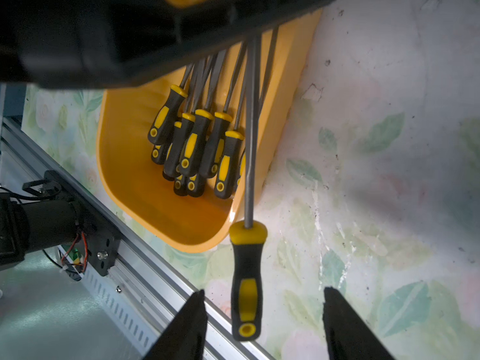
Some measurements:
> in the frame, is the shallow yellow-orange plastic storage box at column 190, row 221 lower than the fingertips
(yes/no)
no
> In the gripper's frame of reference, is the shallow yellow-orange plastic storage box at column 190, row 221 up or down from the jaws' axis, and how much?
down by 4.2 cm
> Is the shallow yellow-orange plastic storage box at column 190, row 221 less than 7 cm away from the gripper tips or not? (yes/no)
no
